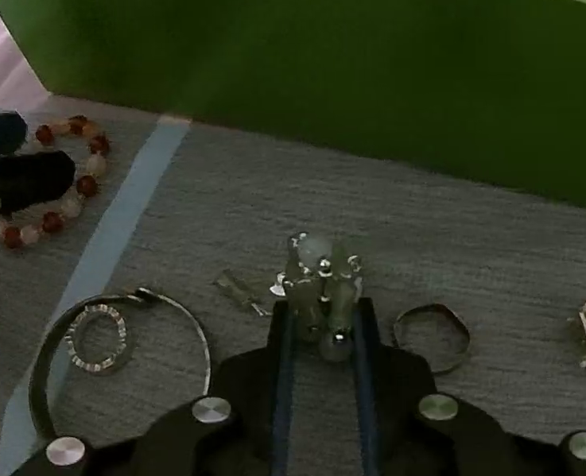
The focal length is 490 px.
<question>Would you say the point at (x=494, y=1) lies more than 3.9 centimetres from where the camera is? True or false?</question>
<answer>true</answer>
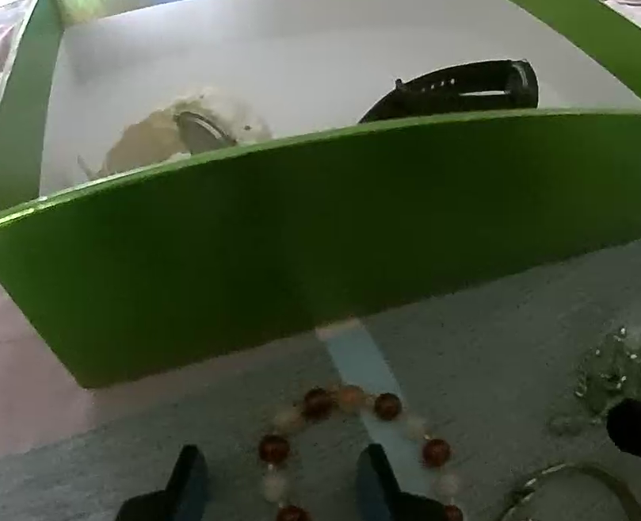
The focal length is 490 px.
<question>Would you say the point at (x=455, y=117) lies more than 5 centimetres from where the camera is? True or false?</question>
<answer>true</answer>
